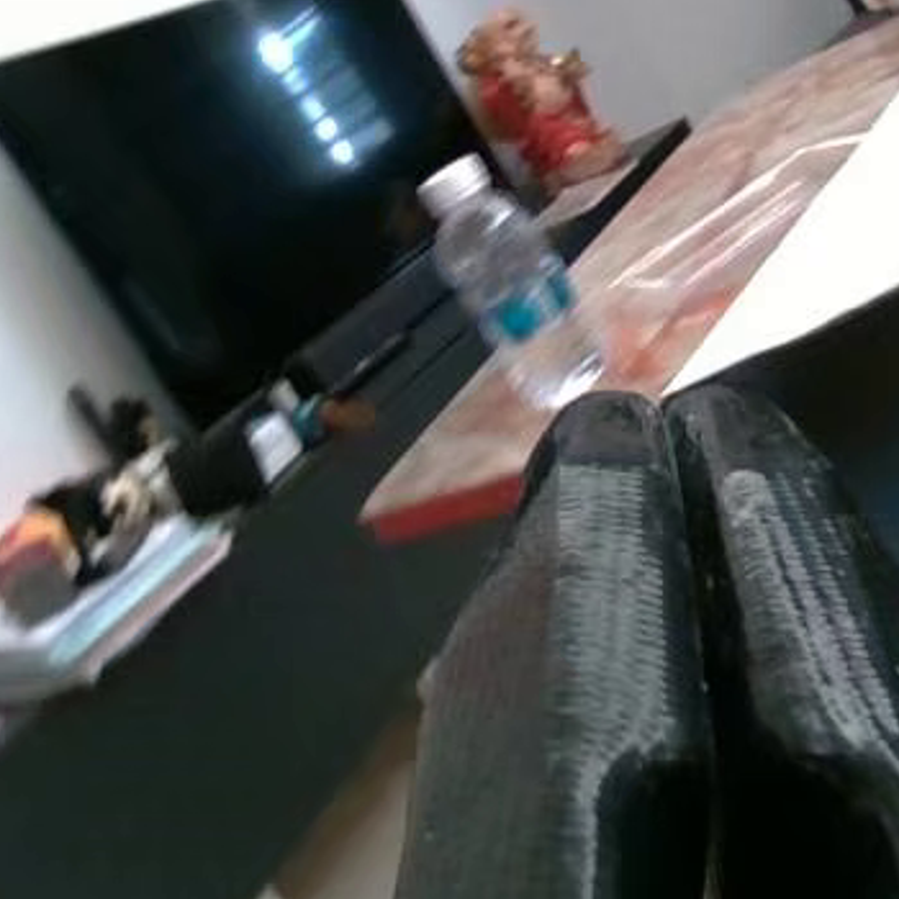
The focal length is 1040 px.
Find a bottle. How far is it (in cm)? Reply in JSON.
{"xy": [497, 296], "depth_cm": 55.5}
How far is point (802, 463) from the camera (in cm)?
7.3
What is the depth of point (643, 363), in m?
0.56
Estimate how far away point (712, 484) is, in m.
0.07
